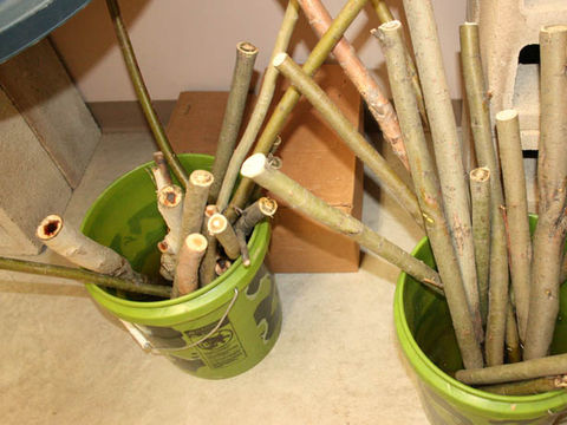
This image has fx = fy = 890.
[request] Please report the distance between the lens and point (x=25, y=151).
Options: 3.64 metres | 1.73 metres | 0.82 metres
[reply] 1.73 metres
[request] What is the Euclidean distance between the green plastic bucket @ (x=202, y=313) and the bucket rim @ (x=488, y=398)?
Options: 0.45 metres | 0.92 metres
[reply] 0.45 metres
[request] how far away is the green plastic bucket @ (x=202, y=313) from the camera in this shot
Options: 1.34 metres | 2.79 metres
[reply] 1.34 metres
